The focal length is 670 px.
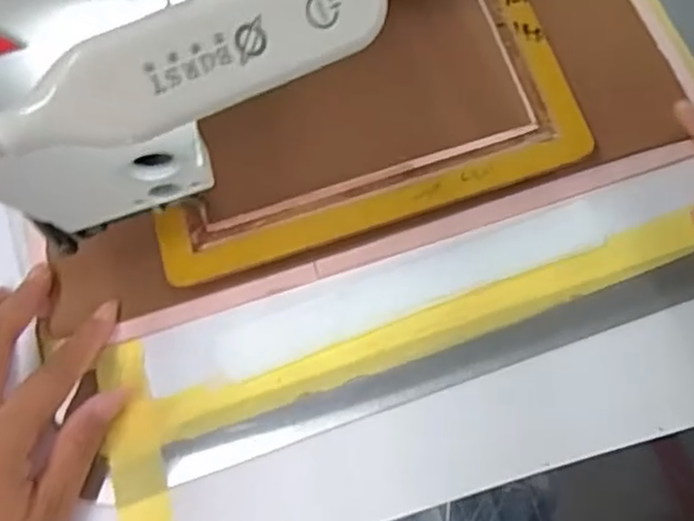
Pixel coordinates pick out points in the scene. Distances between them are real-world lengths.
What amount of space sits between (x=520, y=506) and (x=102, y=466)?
0.197m

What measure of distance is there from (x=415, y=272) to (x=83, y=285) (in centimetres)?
17.7

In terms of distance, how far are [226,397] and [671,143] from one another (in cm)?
27.0

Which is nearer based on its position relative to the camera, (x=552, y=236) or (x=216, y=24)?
(x=216, y=24)

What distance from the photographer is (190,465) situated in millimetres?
331

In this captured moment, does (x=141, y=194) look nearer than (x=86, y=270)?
Yes

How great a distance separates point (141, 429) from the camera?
339 mm

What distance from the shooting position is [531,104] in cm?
35.3

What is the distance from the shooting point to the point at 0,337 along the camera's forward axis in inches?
13.26

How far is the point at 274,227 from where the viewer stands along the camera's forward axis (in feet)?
1.151

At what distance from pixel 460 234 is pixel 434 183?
0.032 meters

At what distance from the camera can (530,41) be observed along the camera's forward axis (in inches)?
14.17

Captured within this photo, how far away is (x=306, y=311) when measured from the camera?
1.154ft

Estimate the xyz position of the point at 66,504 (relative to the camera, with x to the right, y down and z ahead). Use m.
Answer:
(-0.123, 0.109, 0.324)

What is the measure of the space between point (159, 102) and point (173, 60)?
12 millimetres

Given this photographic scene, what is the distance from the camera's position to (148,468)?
0.332 m

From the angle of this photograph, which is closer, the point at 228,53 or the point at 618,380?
the point at 228,53

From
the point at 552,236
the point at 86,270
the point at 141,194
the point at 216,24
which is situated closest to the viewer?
the point at 216,24

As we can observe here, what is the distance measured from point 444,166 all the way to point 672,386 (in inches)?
6.22

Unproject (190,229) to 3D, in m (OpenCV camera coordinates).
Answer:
(-0.079, -0.016, 0.358)

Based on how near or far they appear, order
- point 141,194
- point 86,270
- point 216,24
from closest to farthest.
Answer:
point 216,24, point 141,194, point 86,270

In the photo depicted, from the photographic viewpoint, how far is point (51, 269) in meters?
0.376

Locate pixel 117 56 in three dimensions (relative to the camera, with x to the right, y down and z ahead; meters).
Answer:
(-0.057, -0.052, 0.178)
